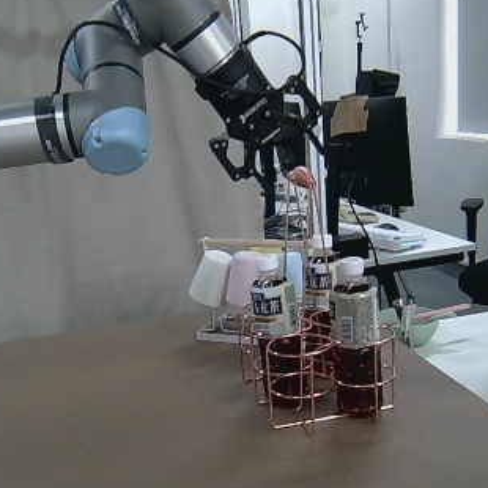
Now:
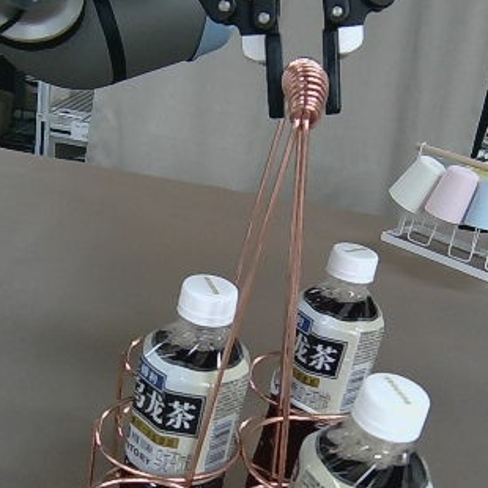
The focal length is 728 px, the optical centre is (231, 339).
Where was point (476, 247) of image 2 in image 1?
hidden
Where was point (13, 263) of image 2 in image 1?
out of view
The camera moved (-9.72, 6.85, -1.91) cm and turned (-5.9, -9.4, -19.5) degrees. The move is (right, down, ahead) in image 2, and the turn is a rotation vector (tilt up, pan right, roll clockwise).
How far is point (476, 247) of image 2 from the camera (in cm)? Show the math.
In image 1: hidden, so can't triangulate
Depth by eye ≈ 137.9 cm
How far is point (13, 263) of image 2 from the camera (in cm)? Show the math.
In image 1: out of view, so can't triangulate
Depth by eye ≈ 96.3 cm
